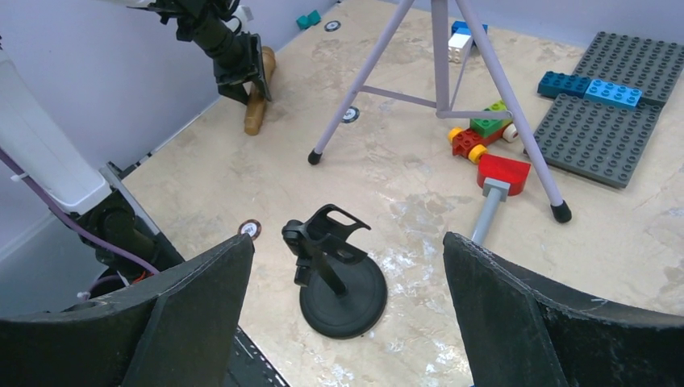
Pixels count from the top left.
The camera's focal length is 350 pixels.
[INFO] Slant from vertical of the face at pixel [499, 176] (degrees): 88°
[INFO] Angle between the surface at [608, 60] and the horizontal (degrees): 1°
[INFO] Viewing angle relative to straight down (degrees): 37°
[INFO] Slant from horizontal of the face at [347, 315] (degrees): 5°
